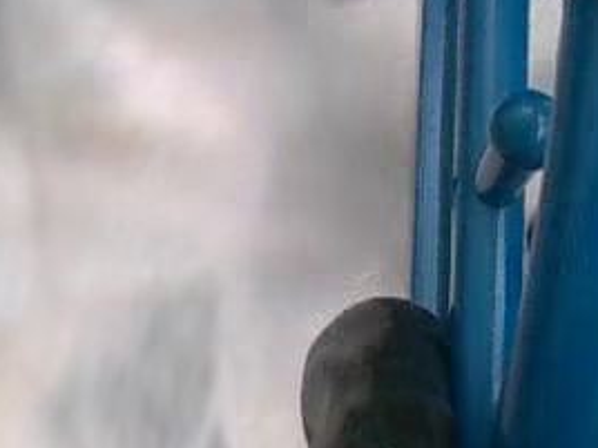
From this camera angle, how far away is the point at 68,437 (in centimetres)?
74.8

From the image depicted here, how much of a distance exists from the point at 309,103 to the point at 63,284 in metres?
0.28

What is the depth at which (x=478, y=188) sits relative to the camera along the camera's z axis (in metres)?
0.09

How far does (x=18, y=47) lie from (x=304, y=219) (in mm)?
309

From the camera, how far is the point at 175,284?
2.620 feet

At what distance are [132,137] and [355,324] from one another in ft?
2.54

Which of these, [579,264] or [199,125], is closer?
[579,264]

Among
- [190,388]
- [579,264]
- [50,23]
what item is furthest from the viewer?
[50,23]

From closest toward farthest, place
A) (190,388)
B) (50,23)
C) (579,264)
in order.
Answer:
1. (579,264)
2. (190,388)
3. (50,23)

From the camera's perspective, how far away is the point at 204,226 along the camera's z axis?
2.694 feet

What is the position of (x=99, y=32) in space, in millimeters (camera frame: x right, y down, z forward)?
(-185, -178, 872)

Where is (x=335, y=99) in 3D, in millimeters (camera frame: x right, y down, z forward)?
(37, -118, 870)

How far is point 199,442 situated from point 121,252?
18.3 centimetres

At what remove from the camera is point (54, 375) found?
763 millimetres

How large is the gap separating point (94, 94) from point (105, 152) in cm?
5.9

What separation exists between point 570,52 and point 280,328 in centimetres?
73.7

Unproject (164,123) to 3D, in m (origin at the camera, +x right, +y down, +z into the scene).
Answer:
(-0.123, -0.091, 0.850)

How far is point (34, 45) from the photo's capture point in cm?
86.6

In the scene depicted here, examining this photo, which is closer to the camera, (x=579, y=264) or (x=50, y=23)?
(x=579, y=264)

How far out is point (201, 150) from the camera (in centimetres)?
84.5

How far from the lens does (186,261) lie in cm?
80.8

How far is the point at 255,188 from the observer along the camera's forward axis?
2.749 feet

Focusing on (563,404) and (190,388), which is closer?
(563,404)
